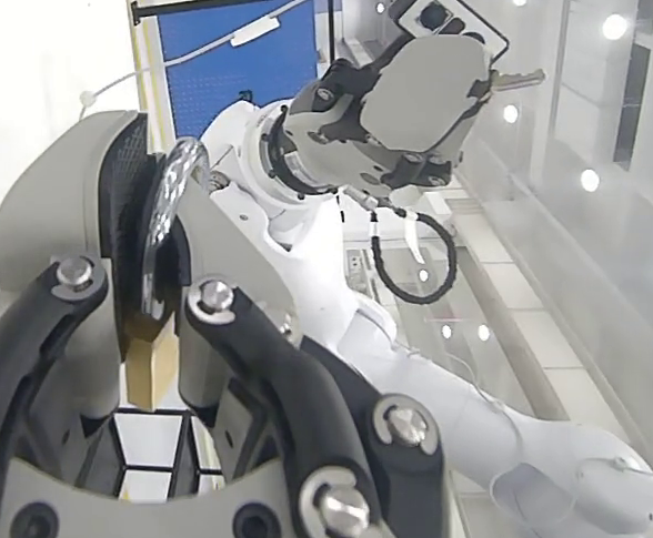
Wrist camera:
**Question:** Depth reading at the spot at pixel column 556, row 273? (in metres)
**Answer:** 7.09 m

**Question:** If you measured from the camera, would the spot at pixel column 182, row 102 or the spot at pixel column 518, row 277 be closer?
**Answer:** the spot at pixel column 182, row 102

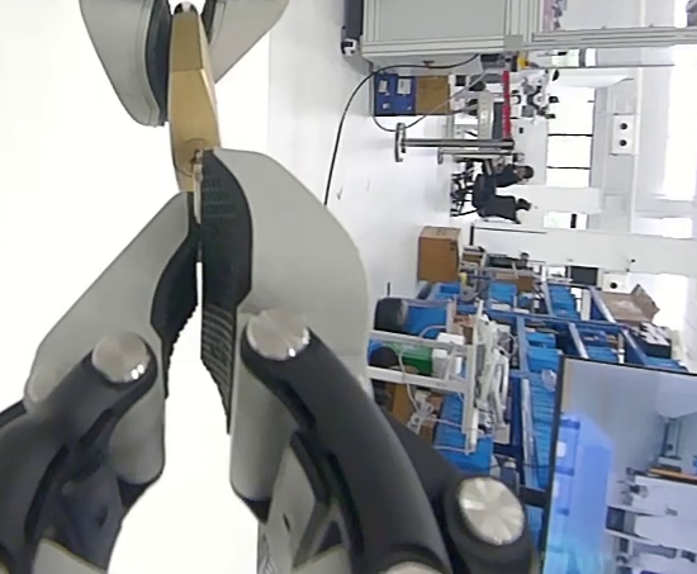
**Question:** Depth reading at the spot at pixel column 502, row 317? (in metres)
**Answer:** 6.07 m

**Question:** If you measured from the camera, would the spot at pixel column 358, row 112 or the spot at pixel column 555, row 209 be closer?
**Answer:** the spot at pixel column 358, row 112

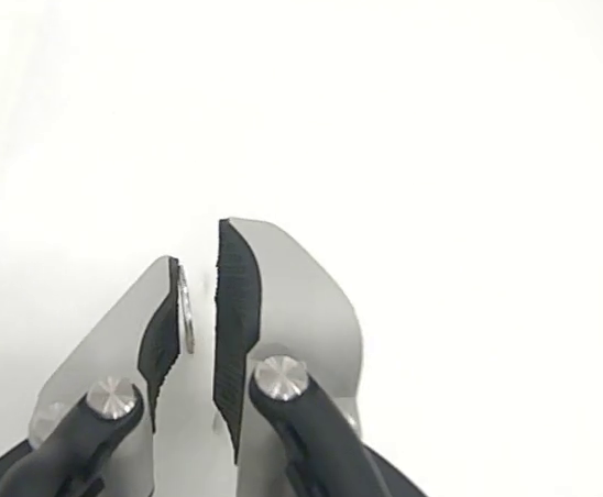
**Question:** Depth reading at the spot at pixel column 64, row 20? (in metres)
**Answer:** 0.16 m

**Question:** If you measured from the camera, would the spot at pixel column 535, row 107 or the spot at pixel column 342, row 238 be closer?
**Answer:** the spot at pixel column 342, row 238

